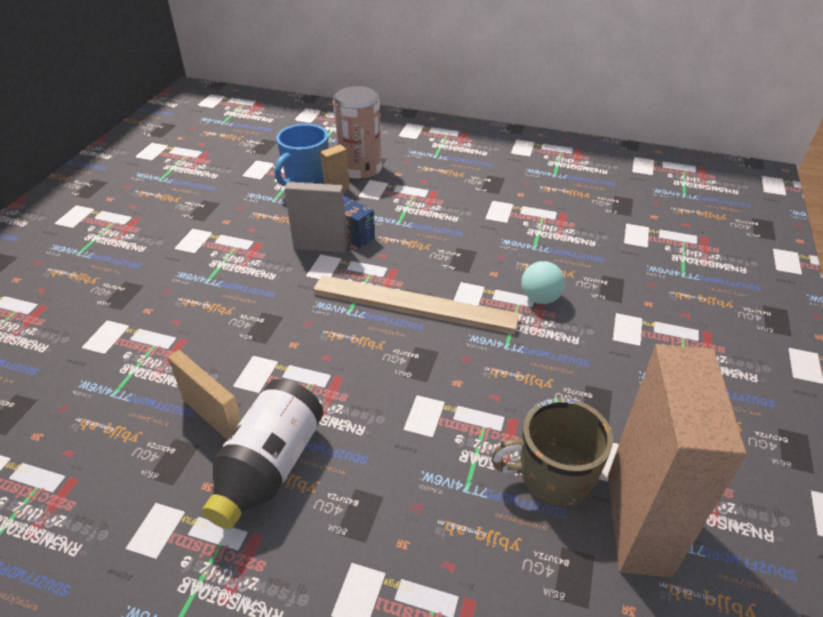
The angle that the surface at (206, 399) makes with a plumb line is 1°.
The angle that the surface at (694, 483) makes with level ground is 90°.
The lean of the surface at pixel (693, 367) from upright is 90°.
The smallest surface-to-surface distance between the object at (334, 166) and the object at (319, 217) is 11.3 centimeters.
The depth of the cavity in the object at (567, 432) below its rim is 6.0 centimeters.
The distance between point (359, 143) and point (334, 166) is 5.3 centimeters.
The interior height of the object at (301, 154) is 6.4 centimeters.
